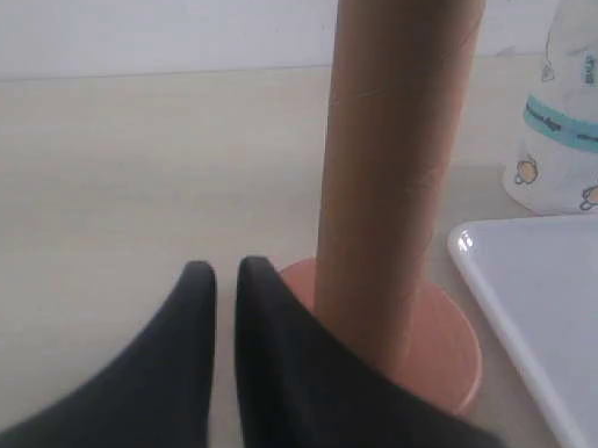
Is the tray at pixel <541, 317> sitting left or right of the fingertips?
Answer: right
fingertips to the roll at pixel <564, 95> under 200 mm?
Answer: no
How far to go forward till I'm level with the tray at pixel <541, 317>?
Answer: 195 mm
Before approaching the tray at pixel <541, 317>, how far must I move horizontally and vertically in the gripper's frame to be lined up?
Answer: 189 mm to the right / 131 mm down
